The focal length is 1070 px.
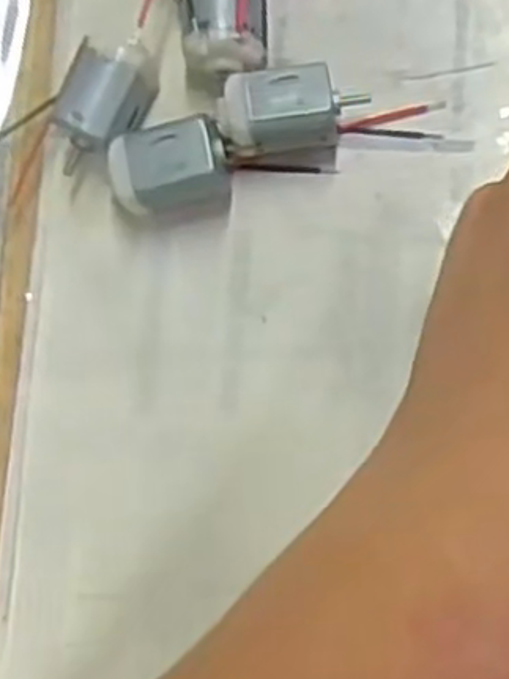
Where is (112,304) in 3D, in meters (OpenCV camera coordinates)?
(-0.034, -0.009, 0.266)

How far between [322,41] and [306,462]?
0.104 metres

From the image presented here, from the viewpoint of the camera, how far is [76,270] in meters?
0.269

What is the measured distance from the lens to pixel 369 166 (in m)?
0.262

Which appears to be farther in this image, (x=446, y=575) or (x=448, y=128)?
(x=448, y=128)

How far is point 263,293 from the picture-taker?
0.858ft

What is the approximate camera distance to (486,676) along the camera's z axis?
16.5 centimetres

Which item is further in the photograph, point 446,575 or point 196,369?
point 196,369

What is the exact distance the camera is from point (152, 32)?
0.879 feet

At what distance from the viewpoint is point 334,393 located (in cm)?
25.4

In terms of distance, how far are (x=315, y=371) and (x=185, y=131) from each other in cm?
6.4

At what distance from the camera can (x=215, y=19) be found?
0.253m

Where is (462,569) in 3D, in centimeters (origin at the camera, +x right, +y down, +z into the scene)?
(3.2, 3.6, 16.6)

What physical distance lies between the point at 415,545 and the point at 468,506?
1.1 centimetres

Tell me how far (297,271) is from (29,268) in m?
0.067

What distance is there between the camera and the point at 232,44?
0.251 meters

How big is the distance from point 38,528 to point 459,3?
0.164m

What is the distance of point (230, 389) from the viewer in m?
0.258

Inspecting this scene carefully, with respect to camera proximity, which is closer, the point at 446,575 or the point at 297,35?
the point at 446,575

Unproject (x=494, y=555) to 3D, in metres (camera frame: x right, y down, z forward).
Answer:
(0.037, 0.033, 0.165)

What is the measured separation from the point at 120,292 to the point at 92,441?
0.121 ft
